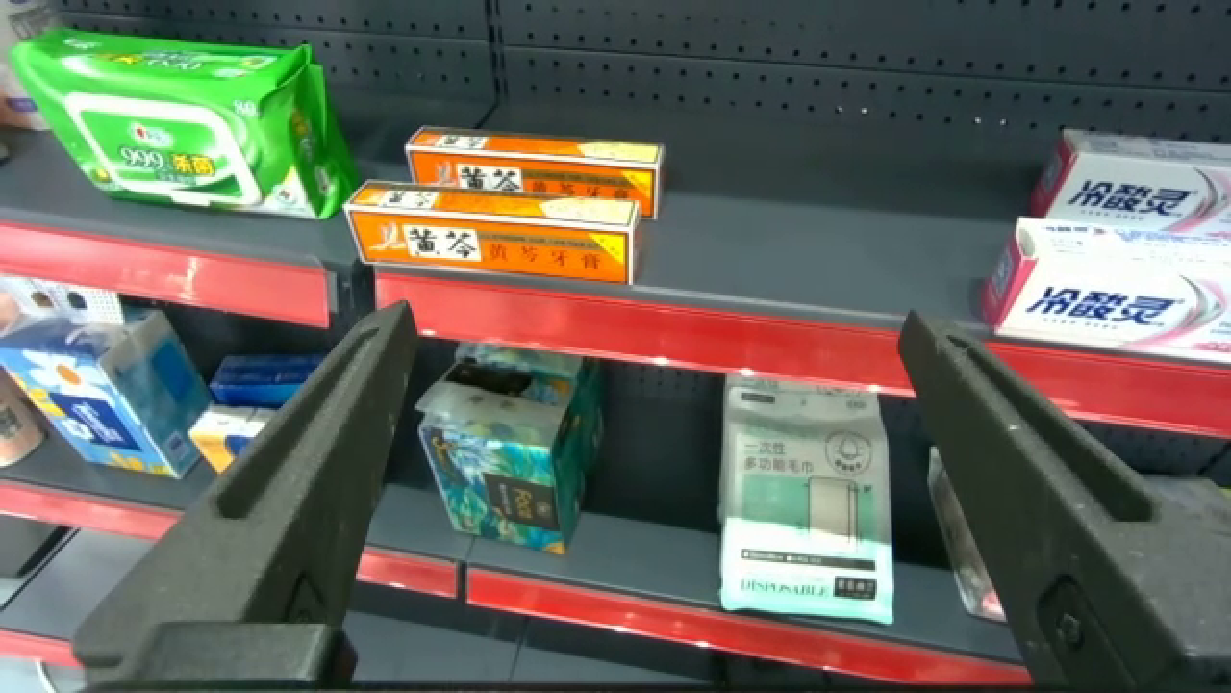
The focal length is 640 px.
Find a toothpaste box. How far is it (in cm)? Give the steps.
Position in the image: (1105, 287)
Edge pixels: (1104, 346), (1116, 227)
Span in pixels = √((1116 - 1104)² + (346 - 227)²) = 120 px
Real span ≈ 6.6 cm
Distance = focal length · real span / span in pixels = 640 · 6.6 / 120 = 35.2 cm
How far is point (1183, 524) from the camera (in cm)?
7.9
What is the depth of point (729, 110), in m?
0.591
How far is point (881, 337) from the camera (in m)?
0.375
